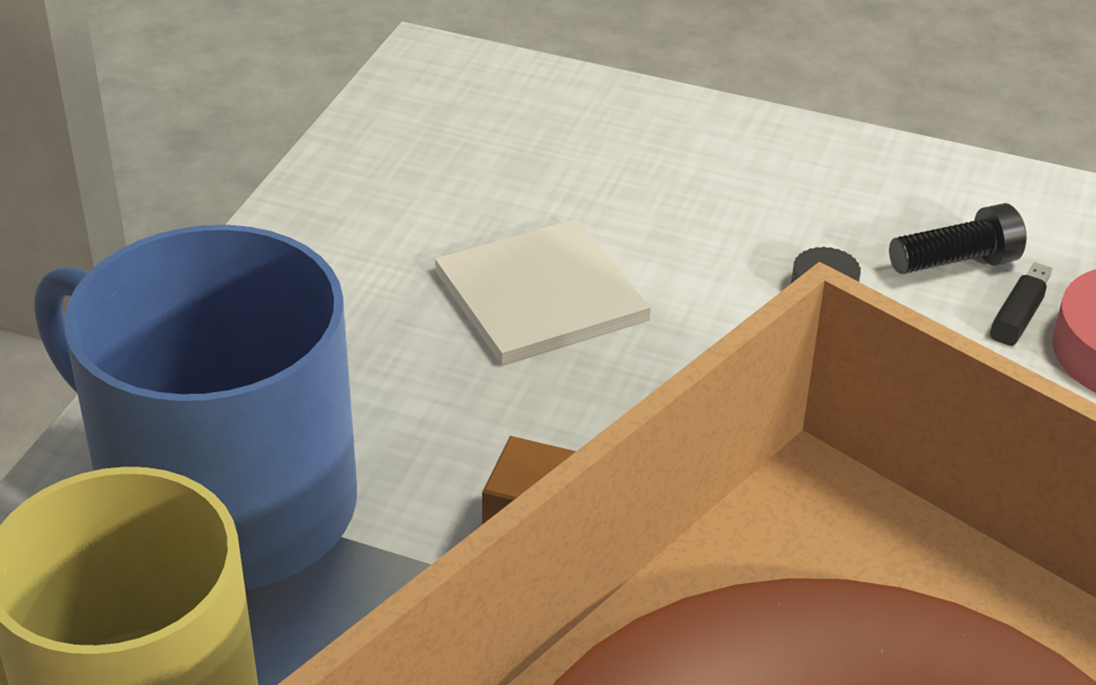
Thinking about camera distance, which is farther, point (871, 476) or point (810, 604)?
point (871, 476)

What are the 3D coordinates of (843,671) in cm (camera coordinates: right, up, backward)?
(9.5, -10.6, -58.7)

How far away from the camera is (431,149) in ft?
2.71

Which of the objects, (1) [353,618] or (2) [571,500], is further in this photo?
(1) [353,618]

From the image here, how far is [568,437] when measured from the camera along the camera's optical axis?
0.68 meters

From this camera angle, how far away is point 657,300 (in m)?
0.75

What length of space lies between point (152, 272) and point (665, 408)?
0.611ft

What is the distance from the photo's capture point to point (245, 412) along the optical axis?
22.52 inches

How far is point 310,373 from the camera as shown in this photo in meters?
0.58

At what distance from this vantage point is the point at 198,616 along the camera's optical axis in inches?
20.24

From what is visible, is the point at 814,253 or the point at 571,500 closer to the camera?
the point at 571,500

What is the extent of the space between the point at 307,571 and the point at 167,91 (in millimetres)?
1687

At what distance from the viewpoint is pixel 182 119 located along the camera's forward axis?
2.18 metres

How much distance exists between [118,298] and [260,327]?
5.5 cm

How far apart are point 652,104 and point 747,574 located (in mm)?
298

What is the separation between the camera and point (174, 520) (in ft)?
1.86

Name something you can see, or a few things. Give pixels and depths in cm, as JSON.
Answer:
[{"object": "tile", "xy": [541, 291], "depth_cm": 73.9}, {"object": "mug", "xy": [211, 342], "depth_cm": 66.2}]

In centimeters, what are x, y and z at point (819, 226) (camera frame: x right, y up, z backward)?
(11.7, 5.0, -78.7)
